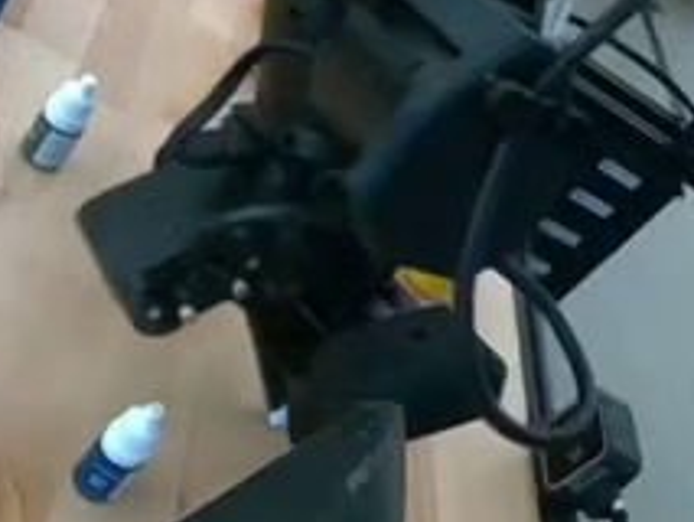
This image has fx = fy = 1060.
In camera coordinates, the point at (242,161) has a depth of 37.6 cm.
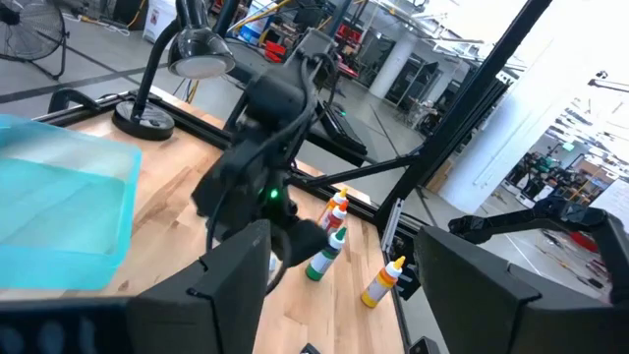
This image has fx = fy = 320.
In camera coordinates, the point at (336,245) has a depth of 54.2 cm.
